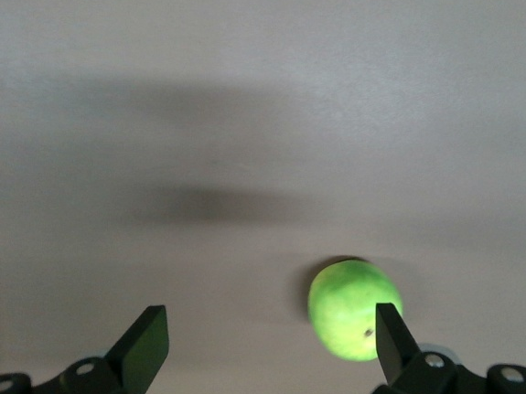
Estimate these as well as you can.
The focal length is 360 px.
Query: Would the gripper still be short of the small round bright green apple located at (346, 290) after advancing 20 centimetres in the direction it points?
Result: no
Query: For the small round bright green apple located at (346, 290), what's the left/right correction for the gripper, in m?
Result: right: 0.054 metres
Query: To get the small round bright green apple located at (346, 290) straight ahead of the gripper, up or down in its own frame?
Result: down
